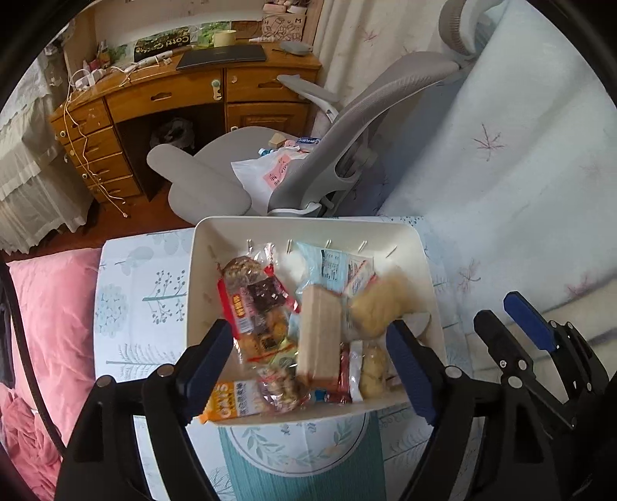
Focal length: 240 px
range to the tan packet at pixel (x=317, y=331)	10.6 in.
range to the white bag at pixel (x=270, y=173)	25.5 in.
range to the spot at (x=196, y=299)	10.0 in.
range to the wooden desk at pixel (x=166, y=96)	23.5 in.
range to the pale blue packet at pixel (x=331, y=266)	12.9 in.
